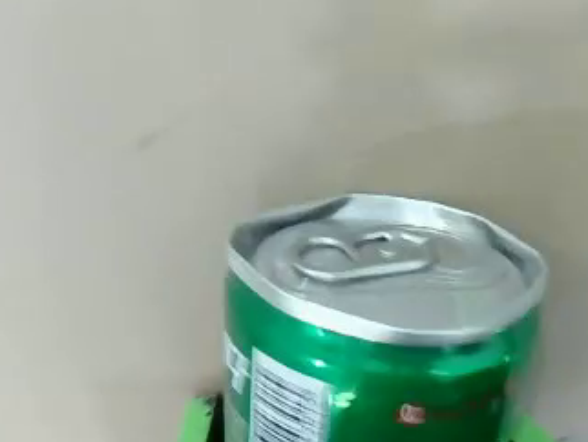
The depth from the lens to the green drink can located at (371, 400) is 8.6 centimetres.
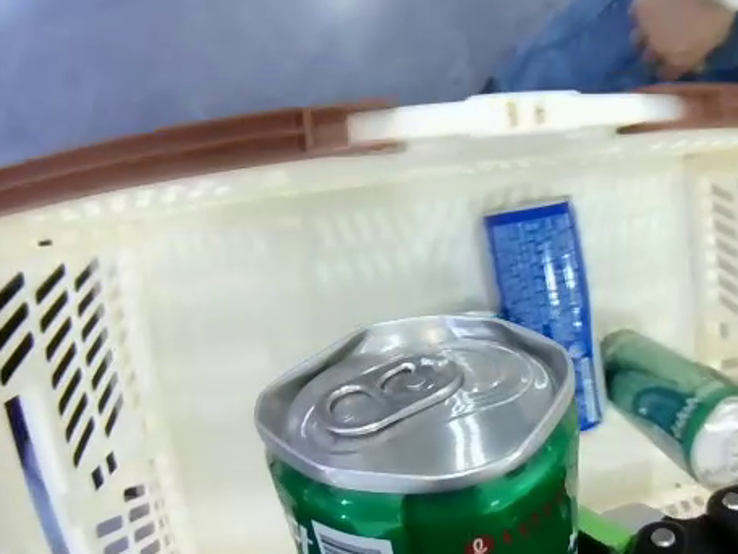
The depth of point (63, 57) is 93.5 centimetres.
